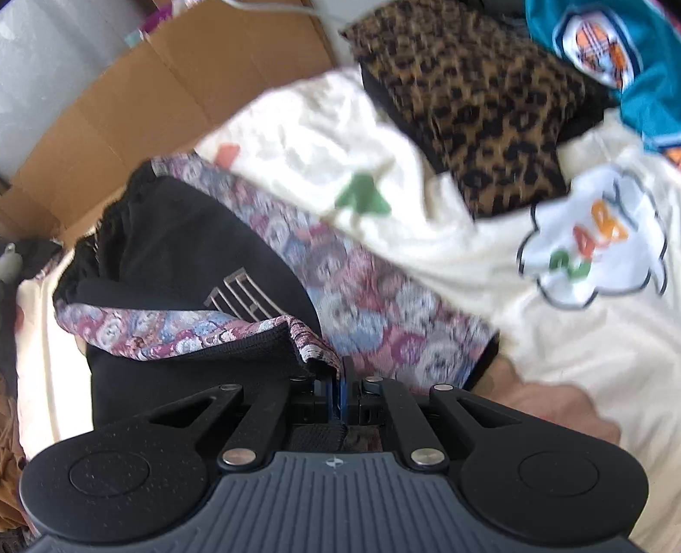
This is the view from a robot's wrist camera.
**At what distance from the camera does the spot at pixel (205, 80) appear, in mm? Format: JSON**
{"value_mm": 411}

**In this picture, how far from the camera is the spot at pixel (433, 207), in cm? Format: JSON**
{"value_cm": 26.0}

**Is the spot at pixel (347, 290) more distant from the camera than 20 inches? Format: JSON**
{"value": false}

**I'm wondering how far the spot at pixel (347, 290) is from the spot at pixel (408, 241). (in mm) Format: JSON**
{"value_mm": 63}

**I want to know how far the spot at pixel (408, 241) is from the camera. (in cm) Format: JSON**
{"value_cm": 25.3}

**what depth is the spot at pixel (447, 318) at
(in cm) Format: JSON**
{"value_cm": 21.1}

